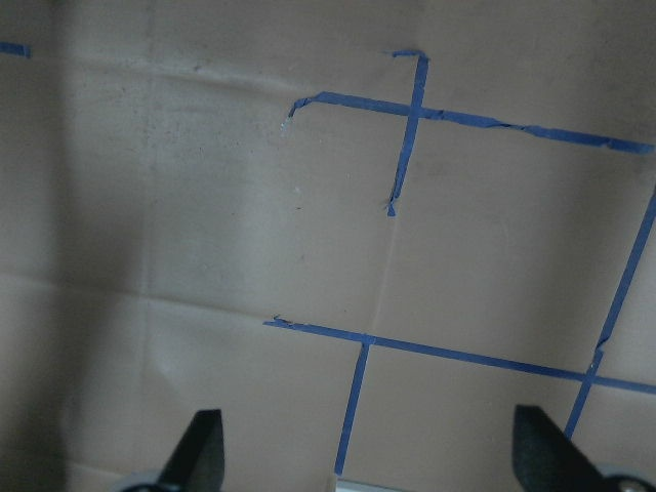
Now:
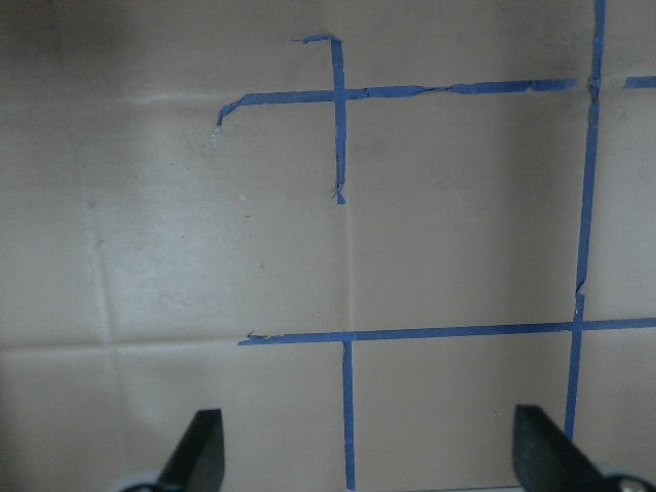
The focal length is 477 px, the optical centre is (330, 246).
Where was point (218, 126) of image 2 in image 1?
[289, 117]
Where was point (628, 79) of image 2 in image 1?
out of view
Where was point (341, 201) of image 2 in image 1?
[392, 213]
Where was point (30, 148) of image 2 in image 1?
[105, 99]
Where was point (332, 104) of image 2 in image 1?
[405, 118]
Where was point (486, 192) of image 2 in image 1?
[534, 235]
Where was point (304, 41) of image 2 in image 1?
[394, 54]
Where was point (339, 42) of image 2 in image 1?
[427, 60]
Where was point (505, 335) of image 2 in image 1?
[517, 372]
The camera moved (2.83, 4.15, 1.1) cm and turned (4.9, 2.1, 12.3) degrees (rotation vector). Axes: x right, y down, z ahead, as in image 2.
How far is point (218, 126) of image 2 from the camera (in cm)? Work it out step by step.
Match in image 1: (289, 117)
Lens distortion: small
Corrected for the turn = (289, 117) rotated by (-4.9, -2.1, -12.3) degrees = (250, 172)
Disparity in y = 172 - 126 = 46 px
Pixels from centre = 172 - 246 = -74 px
Depth = (focal length × move down - pixels from centre × move ahead) / disparity = (477 × 4.15 - (-74) × 1.1) / 46 = (1979.55 - (-81.4)) / 46 = 2060.95 / 46 = 44.8 cm
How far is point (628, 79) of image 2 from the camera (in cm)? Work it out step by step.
Match in image 1: out of view, so can't triangulate
Depth ≈ 43.9 cm
